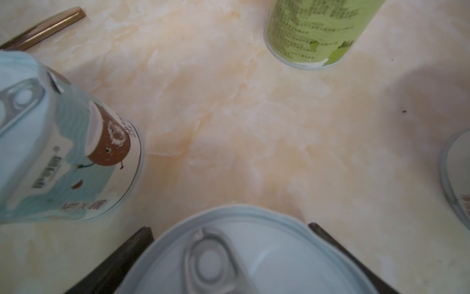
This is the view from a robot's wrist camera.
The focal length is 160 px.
> How far do the fingertips need to slide left or right to match up with the white-lidded tin near (x=71, y=148)? A rough figure will do.
Left 0.07m.
> How much distance separates the camera from the white-lidded tin near (x=71, y=148)? A rough figure will do.
0.07m.
